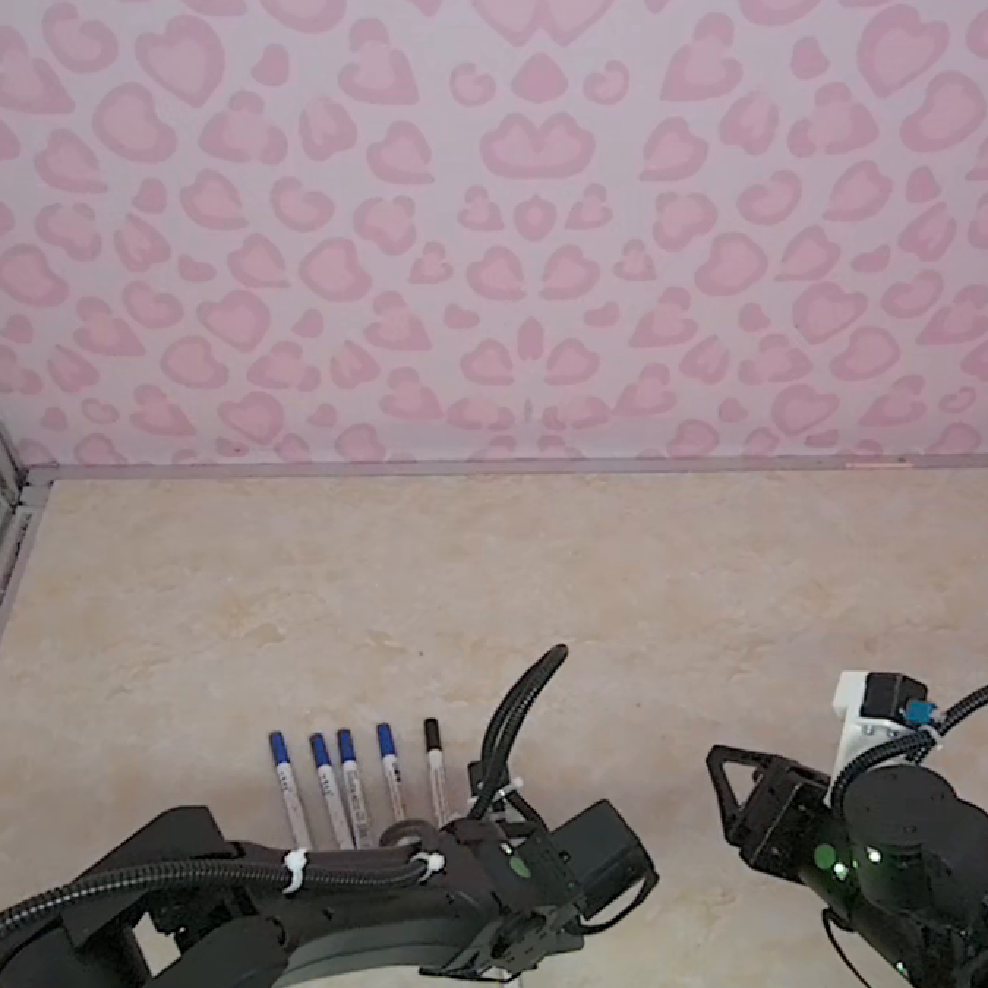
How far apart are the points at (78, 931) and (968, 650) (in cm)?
89.4
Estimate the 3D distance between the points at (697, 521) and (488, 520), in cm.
22.9
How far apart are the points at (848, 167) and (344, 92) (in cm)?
45.9
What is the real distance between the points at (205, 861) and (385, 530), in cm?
68.9
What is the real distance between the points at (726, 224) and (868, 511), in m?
0.37
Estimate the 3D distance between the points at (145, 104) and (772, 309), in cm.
62.7
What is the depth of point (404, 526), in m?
1.19
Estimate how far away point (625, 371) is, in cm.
117.3
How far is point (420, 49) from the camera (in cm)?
91.7
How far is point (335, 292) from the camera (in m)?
1.09
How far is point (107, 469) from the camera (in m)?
1.26
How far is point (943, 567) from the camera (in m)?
1.15
